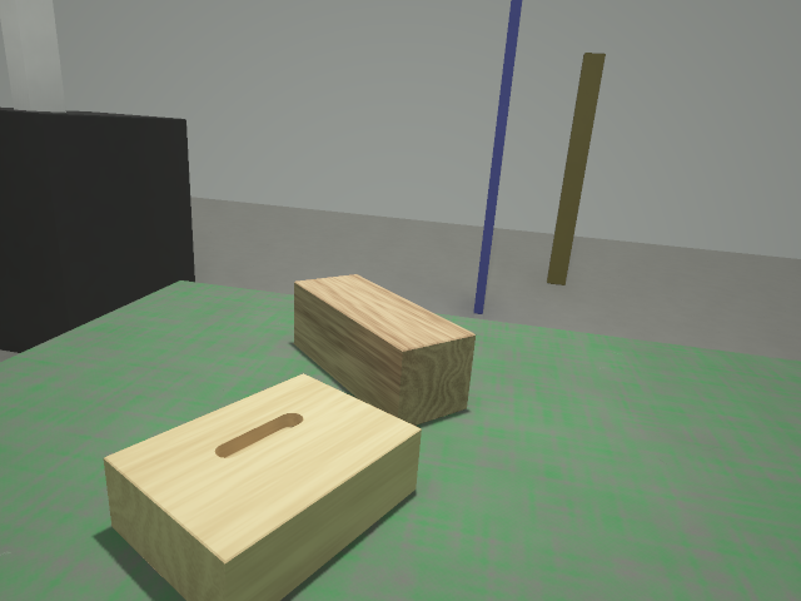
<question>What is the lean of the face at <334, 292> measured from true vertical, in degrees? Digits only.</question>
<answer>90</answer>
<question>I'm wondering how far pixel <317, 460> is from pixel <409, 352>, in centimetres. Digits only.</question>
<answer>8.7</answer>
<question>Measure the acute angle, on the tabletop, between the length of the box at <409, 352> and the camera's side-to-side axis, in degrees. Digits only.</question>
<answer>55</answer>
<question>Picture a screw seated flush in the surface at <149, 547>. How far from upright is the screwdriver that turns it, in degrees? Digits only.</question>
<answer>90</answer>
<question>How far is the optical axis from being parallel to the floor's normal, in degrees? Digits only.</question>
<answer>72</answer>
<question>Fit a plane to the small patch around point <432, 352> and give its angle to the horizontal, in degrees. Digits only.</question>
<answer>90</answer>
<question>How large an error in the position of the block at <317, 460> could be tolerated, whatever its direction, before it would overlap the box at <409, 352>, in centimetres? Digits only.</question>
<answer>3.1</answer>
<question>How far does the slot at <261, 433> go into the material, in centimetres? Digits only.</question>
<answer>0.7</answer>
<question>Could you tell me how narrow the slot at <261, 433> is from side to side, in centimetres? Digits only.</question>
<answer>1.1</answer>
